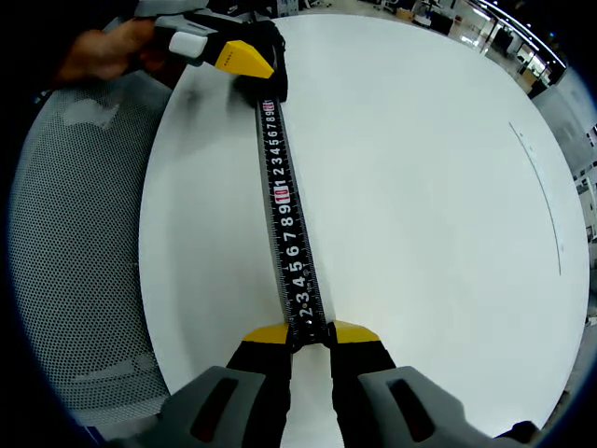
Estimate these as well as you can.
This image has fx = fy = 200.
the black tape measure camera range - 12.6 cm
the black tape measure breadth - 2.5 cm
